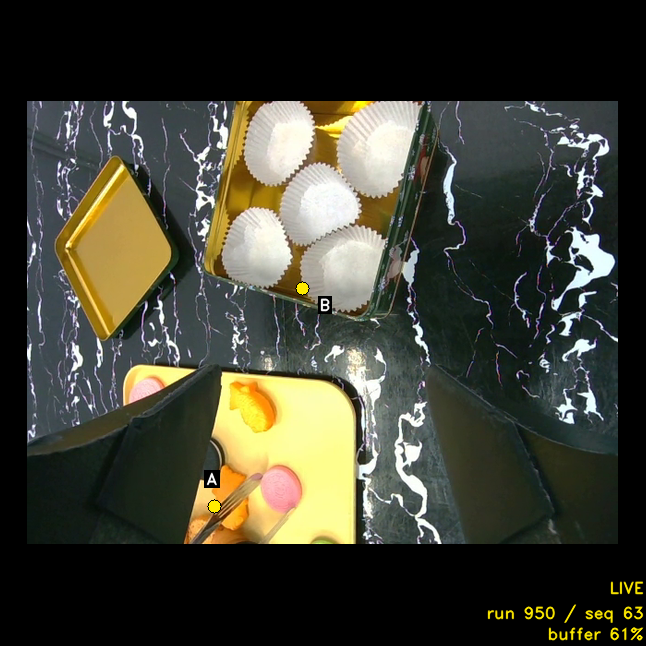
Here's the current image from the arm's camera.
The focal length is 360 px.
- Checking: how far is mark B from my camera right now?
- 32.8 cm
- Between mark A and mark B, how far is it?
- 26.9 cm
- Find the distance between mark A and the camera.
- 40.2 cm
